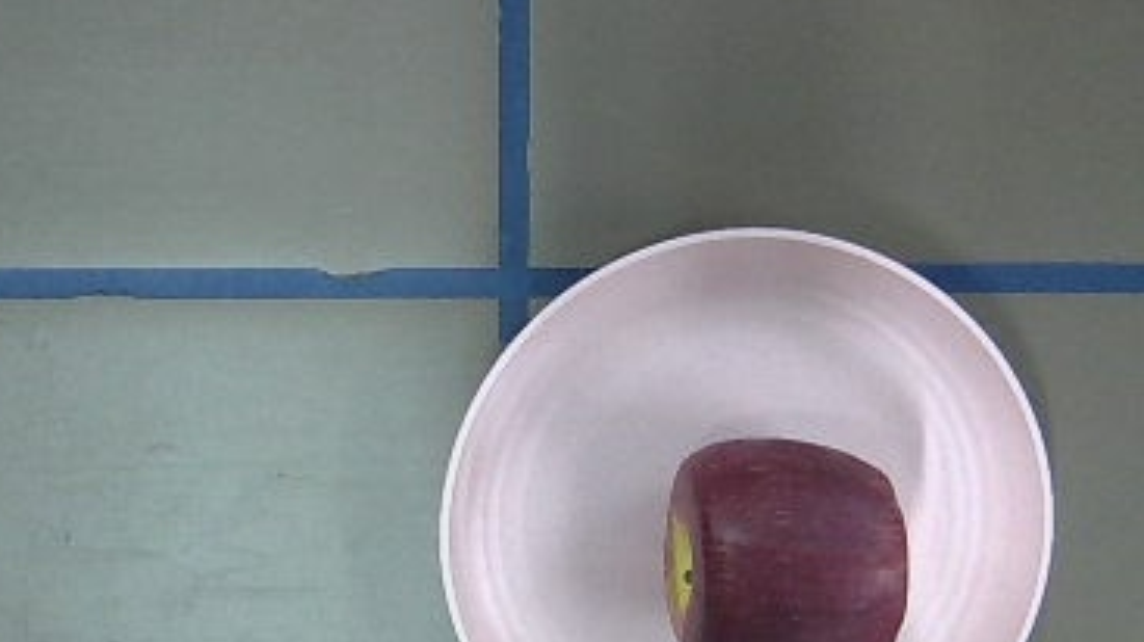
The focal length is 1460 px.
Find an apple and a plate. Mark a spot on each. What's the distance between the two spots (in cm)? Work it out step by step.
Apple: pixel (783, 550), depth ≈ 41.4 cm
Plate: pixel (746, 331), depth ≈ 47.8 cm
Gap in the image plane ≈ 6.8 cm
Depth gap = 47.8 - 41.4 = 6.4 cm
Distance = sqrt(gap in the image plane^2 + depth gap^2) = sqrt(6.8^2 + 6.4^2) = 9.3 cm
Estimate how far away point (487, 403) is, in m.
0.46
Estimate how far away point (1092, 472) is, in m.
0.49
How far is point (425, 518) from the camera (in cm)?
49.4
